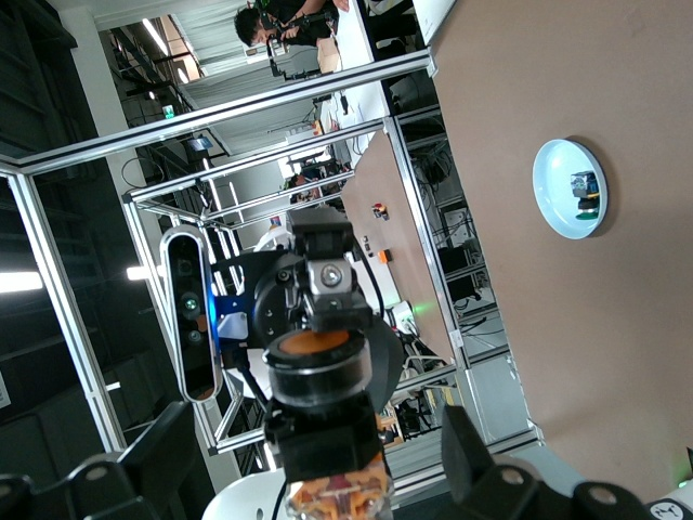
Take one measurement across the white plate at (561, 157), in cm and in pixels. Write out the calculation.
Real size ≈ 17.8 cm
Edges: (570, 141), (570, 237)
Apparent size = 237 - 141 = 96 px
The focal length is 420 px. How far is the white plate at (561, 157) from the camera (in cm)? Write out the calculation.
Depth = focal length * real size / apparent size = 420 * 17.8 / 96 = 77.9 cm
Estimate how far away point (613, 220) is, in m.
0.69
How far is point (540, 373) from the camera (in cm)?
111.4
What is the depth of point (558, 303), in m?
0.93
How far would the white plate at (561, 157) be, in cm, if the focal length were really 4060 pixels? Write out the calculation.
Depth = focal length * real size / apparent size = 4060 * 17.8 / 96 = 752.8 cm
